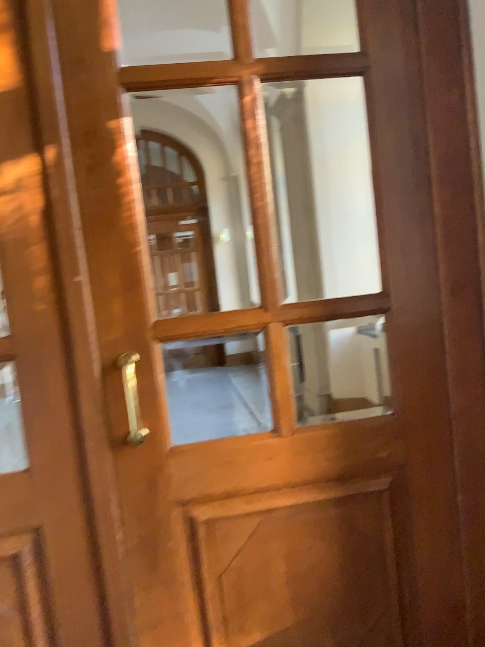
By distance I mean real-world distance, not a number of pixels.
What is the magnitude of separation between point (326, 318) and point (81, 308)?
0.71 metres

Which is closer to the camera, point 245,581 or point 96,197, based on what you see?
point 96,197

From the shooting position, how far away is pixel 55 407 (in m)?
1.48

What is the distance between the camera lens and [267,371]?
159 cm

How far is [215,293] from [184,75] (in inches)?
24.2

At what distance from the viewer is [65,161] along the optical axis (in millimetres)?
1436

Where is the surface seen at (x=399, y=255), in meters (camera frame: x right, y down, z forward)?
(0.47, -0.18, 1.61)

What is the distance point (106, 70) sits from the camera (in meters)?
1.46

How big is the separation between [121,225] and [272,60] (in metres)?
0.64

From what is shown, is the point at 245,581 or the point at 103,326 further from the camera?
the point at 245,581

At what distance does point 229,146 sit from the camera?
94.5 inches

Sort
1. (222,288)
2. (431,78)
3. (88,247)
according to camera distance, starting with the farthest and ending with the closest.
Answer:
(222,288)
(431,78)
(88,247)

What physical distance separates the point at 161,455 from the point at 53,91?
104cm

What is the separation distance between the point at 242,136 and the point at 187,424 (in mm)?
848

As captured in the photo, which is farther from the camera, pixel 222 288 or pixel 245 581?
pixel 222 288

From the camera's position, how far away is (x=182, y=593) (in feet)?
5.22

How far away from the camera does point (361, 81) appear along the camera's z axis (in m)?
1.58

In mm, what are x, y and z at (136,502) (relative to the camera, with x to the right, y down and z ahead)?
(-302, 536, 1542)

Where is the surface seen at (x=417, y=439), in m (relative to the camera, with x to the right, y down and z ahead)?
(0.54, 0.38, 1.65)

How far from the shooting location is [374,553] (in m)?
1.67

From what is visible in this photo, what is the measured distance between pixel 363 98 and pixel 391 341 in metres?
0.72

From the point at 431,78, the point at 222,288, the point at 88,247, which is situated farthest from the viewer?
the point at 222,288

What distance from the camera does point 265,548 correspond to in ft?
5.31
